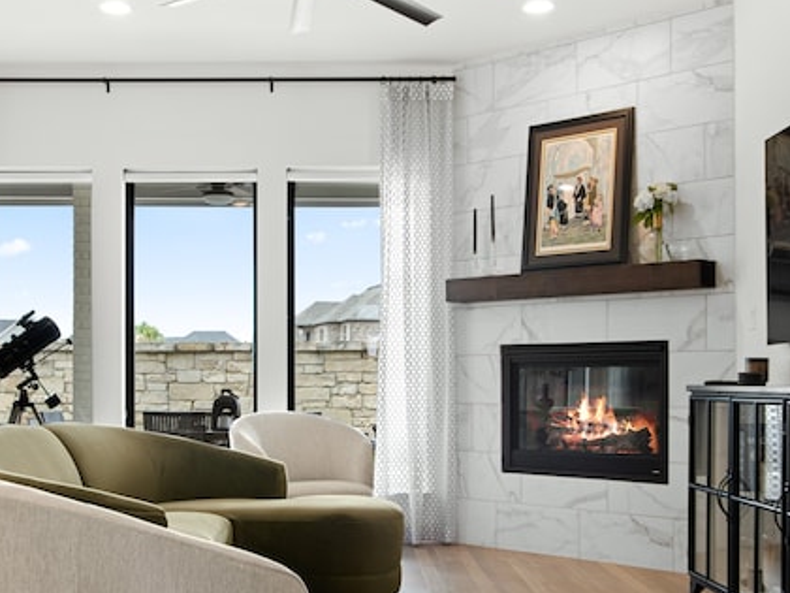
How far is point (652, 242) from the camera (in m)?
5.484
